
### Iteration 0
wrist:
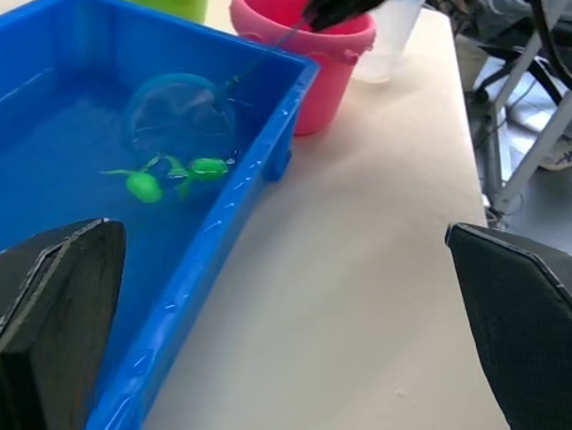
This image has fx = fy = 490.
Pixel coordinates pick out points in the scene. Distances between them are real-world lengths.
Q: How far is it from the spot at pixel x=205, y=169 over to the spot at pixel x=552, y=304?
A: roughly 0.231 m
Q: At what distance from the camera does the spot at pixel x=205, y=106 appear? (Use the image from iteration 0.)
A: roughly 0.300 m

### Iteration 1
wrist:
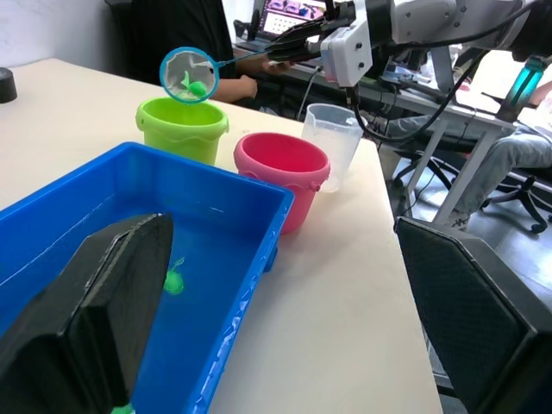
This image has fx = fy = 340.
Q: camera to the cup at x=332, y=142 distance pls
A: roughly 0.433 m
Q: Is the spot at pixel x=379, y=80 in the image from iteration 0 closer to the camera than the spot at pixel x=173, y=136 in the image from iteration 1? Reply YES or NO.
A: NO
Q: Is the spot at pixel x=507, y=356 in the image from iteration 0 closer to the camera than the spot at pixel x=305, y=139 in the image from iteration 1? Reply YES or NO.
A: YES

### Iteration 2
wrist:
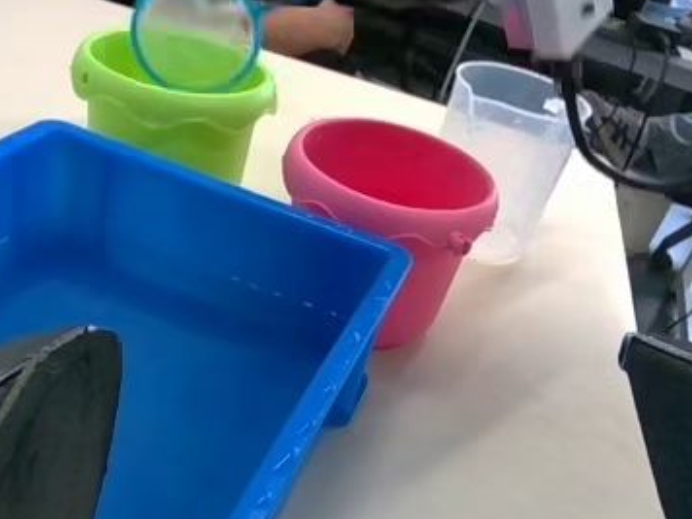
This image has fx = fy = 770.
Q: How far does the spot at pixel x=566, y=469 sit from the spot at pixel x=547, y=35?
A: roughly 0.184 m
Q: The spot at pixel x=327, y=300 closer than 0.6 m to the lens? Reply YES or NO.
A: YES
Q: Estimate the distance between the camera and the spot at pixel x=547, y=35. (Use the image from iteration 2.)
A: roughly 0.312 m

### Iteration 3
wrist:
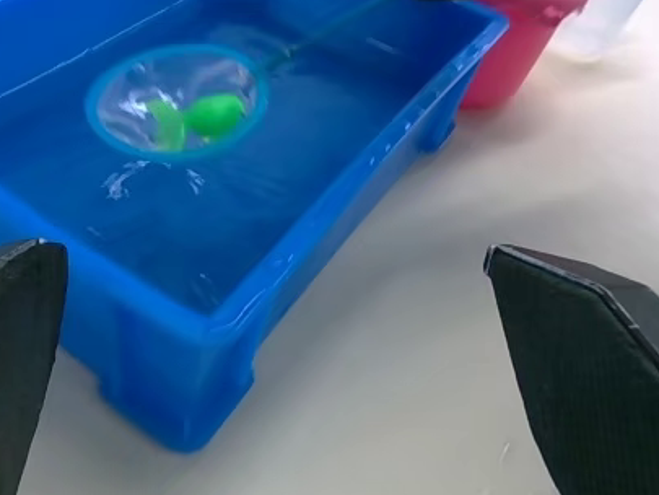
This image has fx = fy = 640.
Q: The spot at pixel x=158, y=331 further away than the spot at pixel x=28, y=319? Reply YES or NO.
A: YES
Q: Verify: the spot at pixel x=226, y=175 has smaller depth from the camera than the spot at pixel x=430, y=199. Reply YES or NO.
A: YES
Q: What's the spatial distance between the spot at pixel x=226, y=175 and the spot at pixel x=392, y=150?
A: roughly 0.082 m
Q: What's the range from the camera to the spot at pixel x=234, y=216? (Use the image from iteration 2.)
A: roughly 0.333 m
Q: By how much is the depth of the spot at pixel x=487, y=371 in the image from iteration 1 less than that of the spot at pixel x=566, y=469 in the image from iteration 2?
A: 0.268 m
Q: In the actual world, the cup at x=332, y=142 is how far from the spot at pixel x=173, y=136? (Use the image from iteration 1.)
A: roughly 0.196 m
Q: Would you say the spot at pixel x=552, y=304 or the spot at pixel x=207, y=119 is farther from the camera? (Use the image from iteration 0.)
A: the spot at pixel x=207, y=119
